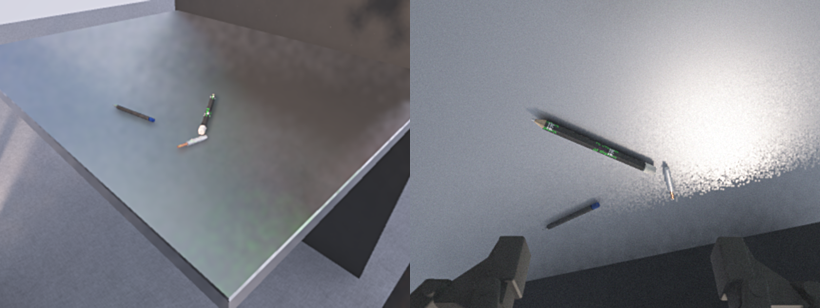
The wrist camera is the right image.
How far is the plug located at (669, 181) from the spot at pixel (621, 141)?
7.9 centimeters.
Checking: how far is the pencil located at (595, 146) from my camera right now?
34.2 centimeters.
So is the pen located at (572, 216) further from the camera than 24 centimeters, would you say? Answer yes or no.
Yes.
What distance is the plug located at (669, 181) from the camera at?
37.7 centimeters.
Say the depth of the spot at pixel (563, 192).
41.0 centimeters.
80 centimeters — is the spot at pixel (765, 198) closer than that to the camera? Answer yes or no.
Yes.
